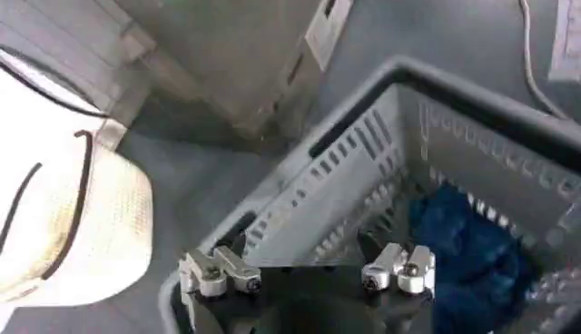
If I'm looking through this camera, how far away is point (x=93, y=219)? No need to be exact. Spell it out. Fifty-seven centimetres.
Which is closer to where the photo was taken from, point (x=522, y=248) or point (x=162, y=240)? Point (x=522, y=248).
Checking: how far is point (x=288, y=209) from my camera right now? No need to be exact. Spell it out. Thirty-nine centimetres.
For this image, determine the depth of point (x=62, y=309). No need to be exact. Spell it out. Seventy-six centimetres.
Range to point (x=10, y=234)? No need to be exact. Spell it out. Sixty-one centimetres.
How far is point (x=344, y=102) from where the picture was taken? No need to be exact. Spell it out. Thirty-five centimetres.
